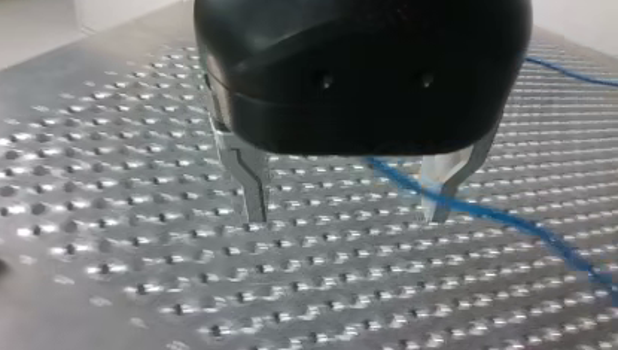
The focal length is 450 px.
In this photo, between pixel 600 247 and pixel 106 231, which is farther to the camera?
pixel 600 247

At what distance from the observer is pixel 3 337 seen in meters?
0.176

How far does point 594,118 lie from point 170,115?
421 millimetres

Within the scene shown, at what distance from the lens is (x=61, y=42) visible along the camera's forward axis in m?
1.584

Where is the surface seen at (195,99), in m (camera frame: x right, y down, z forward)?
(-0.081, -0.054, 0.327)

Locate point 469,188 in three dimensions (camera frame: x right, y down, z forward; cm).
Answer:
(11.5, 1.0, 32.4)

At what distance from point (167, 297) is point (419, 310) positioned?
0.411 feet

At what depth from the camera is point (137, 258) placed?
217 mm

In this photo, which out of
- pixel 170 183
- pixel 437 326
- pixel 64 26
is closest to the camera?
pixel 437 326

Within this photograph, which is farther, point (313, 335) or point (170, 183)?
point (170, 183)

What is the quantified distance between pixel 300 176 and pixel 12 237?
6.14 inches

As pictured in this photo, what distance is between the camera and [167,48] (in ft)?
1.218

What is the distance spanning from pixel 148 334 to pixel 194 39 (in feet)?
0.903

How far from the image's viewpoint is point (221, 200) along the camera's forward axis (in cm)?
25.8

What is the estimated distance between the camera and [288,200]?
271 mm

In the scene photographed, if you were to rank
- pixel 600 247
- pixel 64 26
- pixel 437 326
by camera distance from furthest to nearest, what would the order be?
pixel 64 26
pixel 600 247
pixel 437 326

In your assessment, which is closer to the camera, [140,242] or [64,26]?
[140,242]

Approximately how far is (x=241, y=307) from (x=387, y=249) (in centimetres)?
9.4

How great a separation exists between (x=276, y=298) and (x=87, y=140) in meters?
0.148

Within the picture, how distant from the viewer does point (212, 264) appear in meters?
0.224

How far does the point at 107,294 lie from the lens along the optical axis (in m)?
0.200

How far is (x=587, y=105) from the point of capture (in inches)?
19.34

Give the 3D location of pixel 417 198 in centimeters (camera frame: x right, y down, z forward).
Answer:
(7.3, 1.6, 30.1)
